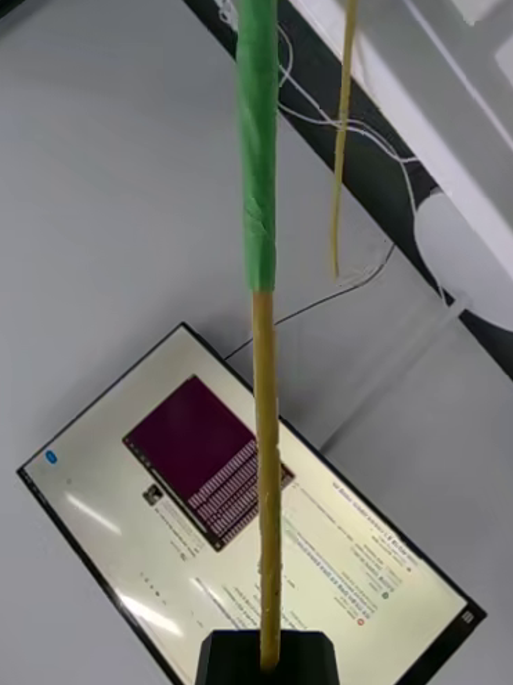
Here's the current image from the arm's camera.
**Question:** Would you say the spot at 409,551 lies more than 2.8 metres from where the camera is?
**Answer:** nope

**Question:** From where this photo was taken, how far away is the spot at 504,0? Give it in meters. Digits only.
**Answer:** 0.17

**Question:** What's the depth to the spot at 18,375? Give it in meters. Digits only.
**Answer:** 1.58

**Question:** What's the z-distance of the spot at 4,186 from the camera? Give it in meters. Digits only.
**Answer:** 1.59

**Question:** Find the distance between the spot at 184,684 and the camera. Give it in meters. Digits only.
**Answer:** 1.22

